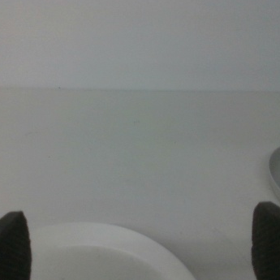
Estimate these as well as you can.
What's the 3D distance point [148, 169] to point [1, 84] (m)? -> 0.339 m
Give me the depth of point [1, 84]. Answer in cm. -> 62.9 cm
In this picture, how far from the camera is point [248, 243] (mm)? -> 336 mm
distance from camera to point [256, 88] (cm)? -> 67.7 cm
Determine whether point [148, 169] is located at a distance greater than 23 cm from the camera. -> yes
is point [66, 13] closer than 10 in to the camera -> no
